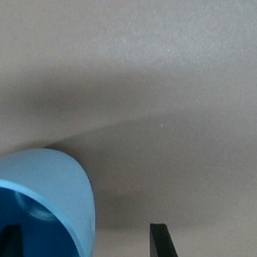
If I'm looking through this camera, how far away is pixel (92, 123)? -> ~9.1 inches
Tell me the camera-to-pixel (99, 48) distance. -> ~8.8 inches
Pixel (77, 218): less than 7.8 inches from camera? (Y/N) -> Y
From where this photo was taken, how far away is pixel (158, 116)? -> ~9.1 inches
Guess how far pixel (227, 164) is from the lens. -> ~9.3 inches
